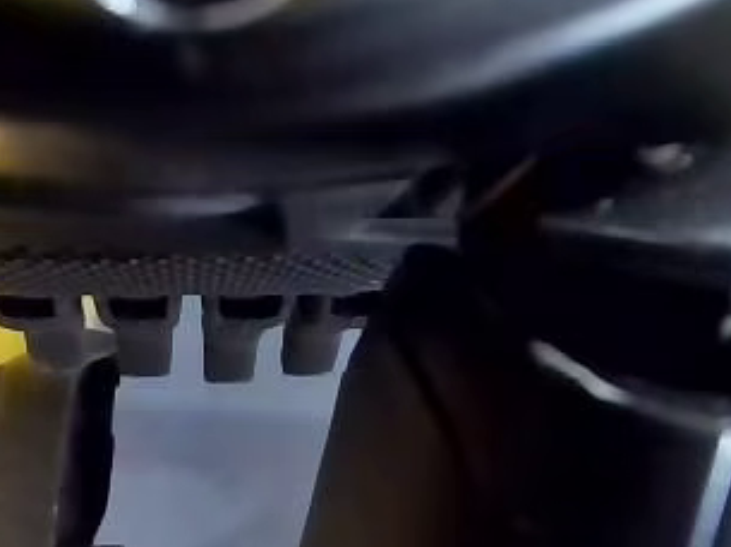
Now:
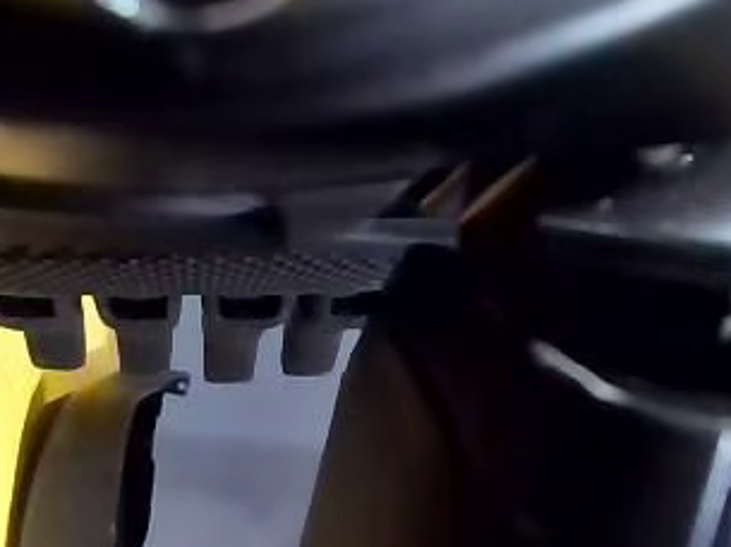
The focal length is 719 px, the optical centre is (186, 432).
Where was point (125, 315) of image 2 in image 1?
on the gripper
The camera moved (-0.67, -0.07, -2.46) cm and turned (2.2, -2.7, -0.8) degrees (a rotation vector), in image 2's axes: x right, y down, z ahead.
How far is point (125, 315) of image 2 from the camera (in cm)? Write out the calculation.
Same point in image 1: it moves with the camera, so can't triangulate
Estimated depth ≈ 11.1 cm
